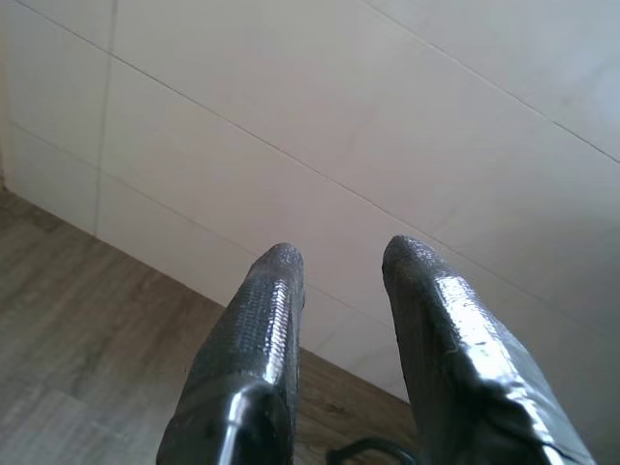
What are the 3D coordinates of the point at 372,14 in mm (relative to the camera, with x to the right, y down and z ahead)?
(79, -264, 472)

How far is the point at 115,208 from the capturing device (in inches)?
33.59

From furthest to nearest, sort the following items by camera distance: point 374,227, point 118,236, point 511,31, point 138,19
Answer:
point 118,236, point 374,227, point 138,19, point 511,31

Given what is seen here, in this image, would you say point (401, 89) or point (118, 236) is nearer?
point (401, 89)

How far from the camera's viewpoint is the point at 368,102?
54.3cm

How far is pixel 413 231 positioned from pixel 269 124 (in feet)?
0.982

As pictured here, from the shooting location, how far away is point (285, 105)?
58.0 centimetres

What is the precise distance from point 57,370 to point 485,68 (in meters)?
0.880

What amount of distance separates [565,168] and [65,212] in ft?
3.292

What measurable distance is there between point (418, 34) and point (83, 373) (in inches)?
32.42

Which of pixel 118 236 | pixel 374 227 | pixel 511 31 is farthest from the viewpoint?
pixel 118 236

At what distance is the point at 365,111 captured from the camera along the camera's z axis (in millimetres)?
553

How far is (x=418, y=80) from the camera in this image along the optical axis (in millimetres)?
506

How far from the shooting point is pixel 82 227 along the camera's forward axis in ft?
3.038

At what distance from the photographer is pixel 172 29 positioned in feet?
1.810

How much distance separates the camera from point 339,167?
0.625 meters

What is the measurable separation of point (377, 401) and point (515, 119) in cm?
76.1

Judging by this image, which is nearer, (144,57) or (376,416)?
(144,57)

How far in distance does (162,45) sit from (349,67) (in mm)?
282

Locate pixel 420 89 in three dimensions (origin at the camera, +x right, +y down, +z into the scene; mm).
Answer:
(150, -186, 512)

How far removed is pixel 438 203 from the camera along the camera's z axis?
0.619 meters

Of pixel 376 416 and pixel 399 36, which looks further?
pixel 376 416

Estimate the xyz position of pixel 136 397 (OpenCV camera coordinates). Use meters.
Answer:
(-0.339, 0.332, 0.761)
